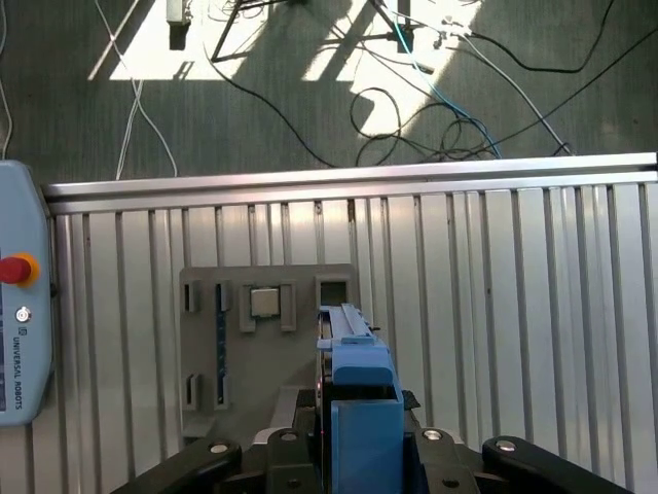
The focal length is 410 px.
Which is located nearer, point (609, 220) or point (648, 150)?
point (609, 220)

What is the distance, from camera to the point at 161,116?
1.324 meters

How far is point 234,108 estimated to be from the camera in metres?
1.326

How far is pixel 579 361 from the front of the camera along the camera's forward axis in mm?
492

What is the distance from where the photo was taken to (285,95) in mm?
1329

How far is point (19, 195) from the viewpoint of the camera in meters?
0.451

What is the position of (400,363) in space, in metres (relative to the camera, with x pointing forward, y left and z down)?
(0.489, -0.089, 0.134)

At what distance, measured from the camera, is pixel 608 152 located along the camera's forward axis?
1.356 m

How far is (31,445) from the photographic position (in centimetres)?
48.3

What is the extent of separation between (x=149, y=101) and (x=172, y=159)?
0.205 m

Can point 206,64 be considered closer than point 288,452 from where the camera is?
No

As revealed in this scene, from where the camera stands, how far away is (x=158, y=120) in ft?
4.343

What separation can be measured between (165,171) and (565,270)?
1.195 meters

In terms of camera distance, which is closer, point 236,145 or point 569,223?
point 569,223

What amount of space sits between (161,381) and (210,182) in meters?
0.245

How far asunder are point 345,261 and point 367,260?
26mm

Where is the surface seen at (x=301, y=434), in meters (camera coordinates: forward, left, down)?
(0.110, 0.007, 0.050)
